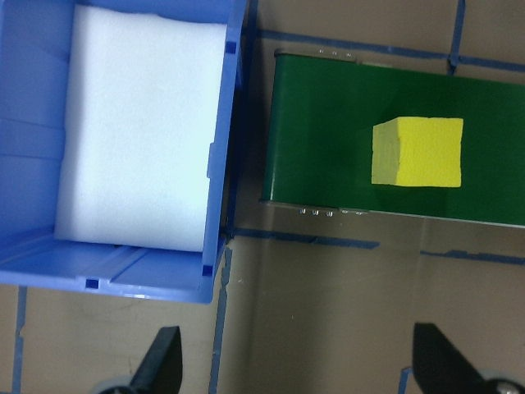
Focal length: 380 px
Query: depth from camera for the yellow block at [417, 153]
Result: About 0.321 meters.
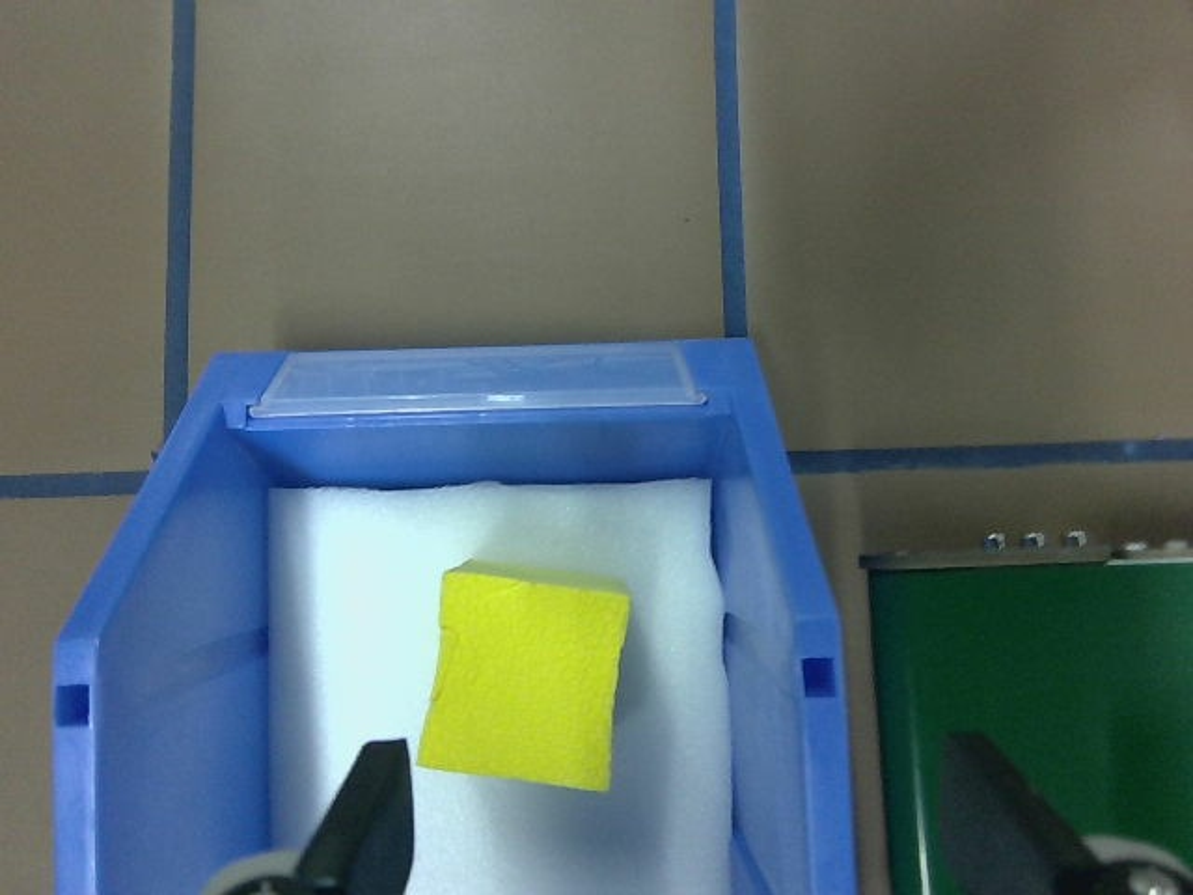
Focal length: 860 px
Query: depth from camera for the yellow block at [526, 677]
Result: About 0.265 meters.
